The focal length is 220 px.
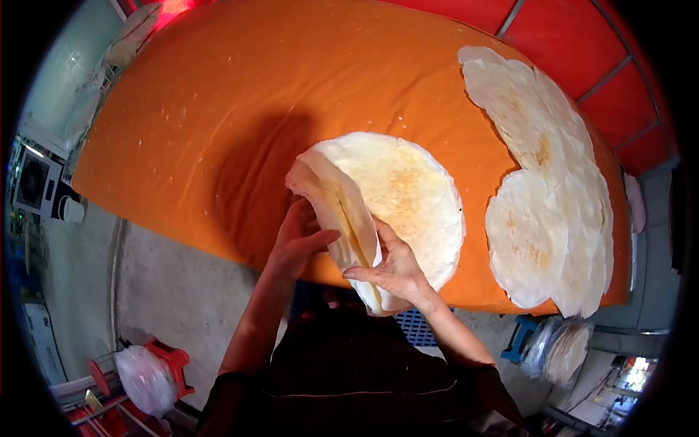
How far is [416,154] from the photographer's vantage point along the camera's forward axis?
48.2 centimetres

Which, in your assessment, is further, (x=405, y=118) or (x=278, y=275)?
(x=405, y=118)

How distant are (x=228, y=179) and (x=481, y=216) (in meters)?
0.61

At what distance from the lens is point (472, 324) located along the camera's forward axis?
4.404 feet

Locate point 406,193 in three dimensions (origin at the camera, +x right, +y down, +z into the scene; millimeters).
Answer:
(133, -58, 474)

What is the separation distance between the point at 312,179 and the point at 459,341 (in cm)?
39.0

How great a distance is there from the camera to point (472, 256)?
46.3 centimetres

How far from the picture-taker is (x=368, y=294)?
0.34m

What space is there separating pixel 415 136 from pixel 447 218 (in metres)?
0.22

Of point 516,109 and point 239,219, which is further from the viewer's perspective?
point 516,109

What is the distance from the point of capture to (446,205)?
1.535 ft

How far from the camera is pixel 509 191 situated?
1.618 ft

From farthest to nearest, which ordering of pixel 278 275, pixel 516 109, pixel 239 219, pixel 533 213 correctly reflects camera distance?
pixel 516 109 → pixel 533 213 → pixel 239 219 → pixel 278 275

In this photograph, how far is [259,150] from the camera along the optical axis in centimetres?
46.7

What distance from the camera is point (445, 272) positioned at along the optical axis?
1.456 ft

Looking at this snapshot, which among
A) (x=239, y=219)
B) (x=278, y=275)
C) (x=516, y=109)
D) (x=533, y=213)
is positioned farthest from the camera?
(x=516, y=109)

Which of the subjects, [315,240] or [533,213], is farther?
[533,213]

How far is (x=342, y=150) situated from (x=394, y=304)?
1.092 feet

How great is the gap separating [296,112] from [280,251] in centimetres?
37.9

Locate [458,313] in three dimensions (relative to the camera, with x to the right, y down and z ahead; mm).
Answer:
(779, 645, 1314)

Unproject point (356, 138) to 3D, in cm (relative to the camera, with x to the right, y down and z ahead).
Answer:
(2.3, -18.3, 48.0)

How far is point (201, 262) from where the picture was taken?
1159 millimetres

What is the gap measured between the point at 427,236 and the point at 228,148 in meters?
0.50
